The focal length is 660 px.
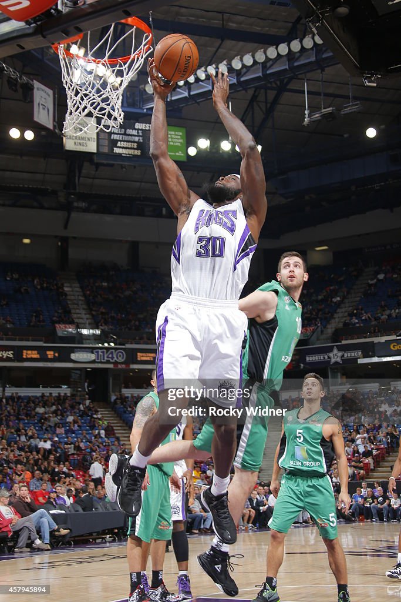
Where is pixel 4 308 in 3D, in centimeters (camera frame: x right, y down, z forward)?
(-801, 32, 2711)

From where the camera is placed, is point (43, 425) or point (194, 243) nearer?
point (194, 243)

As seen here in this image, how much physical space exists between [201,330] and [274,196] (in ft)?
93.7

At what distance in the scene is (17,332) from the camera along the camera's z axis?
2534cm

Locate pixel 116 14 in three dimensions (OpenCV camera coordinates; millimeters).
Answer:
(-614, -2094, 4855)

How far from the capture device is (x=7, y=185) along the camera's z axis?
89.8 ft

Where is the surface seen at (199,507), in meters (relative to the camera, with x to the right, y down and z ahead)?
(-0.01, 4.72, 15.23)

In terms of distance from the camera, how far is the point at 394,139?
2531 cm

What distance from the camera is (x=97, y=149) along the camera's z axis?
20594 millimetres

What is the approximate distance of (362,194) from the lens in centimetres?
2894

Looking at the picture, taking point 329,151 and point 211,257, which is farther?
point 329,151

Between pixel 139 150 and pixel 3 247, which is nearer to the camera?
pixel 139 150

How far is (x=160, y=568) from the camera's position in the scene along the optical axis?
21.2 feet

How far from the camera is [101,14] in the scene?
489 cm

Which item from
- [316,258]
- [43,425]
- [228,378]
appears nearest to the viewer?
[228,378]

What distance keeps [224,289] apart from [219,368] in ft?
1.61

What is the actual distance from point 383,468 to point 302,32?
45.5 feet

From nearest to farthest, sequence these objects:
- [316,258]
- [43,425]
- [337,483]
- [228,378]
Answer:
[228,378]
[337,483]
[43,425]
[316,258]

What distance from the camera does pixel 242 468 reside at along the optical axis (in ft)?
14.9

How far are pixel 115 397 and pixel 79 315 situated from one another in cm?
422

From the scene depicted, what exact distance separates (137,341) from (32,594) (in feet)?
65.5

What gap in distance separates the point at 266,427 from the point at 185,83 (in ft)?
57.0

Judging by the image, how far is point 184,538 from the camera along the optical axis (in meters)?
6.79
